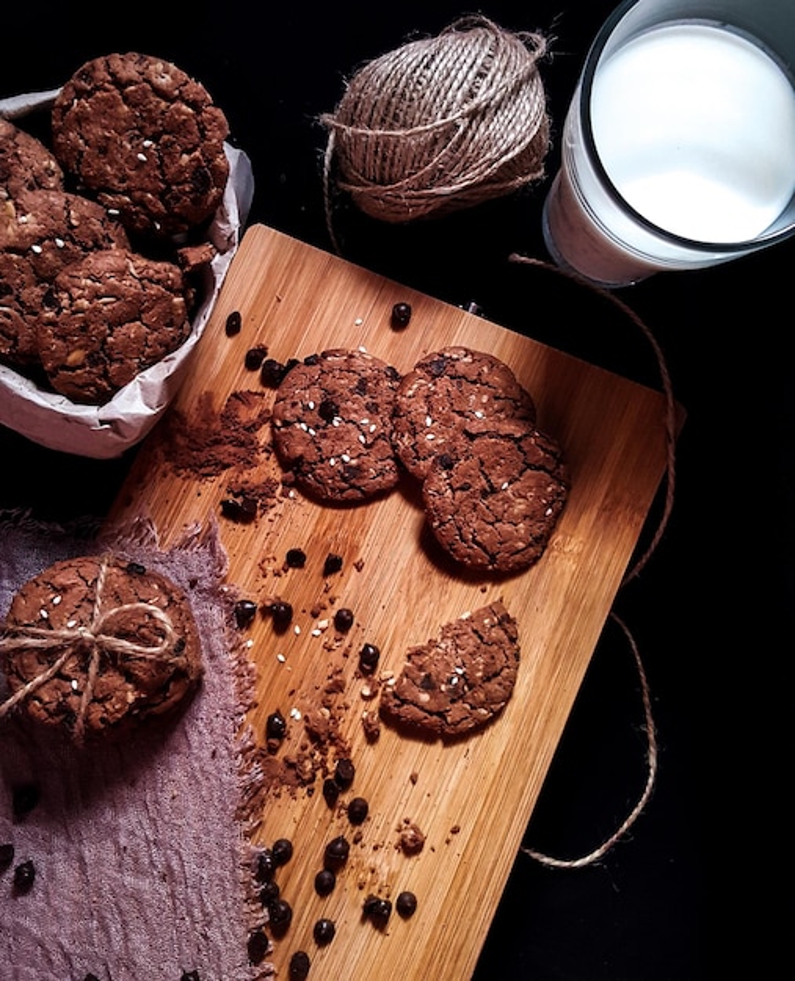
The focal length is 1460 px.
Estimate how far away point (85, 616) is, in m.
0.514
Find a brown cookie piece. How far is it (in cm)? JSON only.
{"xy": [143, 141], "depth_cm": 51.1}
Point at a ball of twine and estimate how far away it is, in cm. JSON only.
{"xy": [441, 123], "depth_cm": 53.1}
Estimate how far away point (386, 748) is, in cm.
55.2
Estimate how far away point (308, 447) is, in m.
0.556
